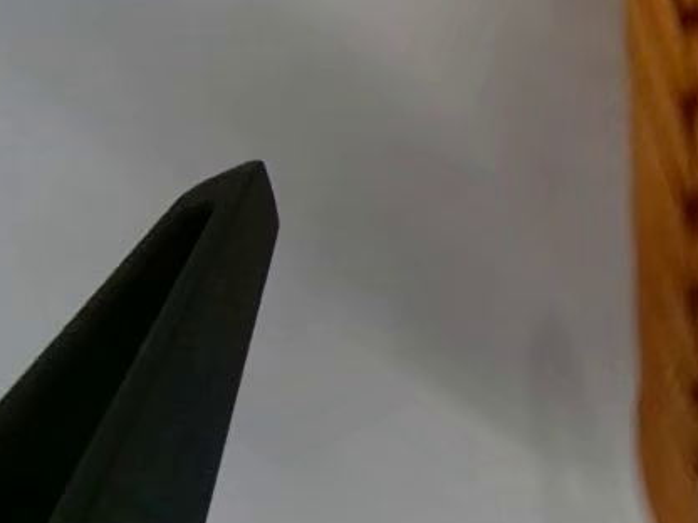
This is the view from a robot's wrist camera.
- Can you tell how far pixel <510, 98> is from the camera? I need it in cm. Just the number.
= 22.0
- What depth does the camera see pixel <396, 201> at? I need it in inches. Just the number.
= 9.0
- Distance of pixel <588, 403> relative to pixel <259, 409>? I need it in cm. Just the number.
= 7.1
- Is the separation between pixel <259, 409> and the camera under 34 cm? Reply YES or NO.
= YES
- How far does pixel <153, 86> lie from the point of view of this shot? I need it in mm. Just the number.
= 225
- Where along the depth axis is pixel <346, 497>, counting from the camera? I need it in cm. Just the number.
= 24.9
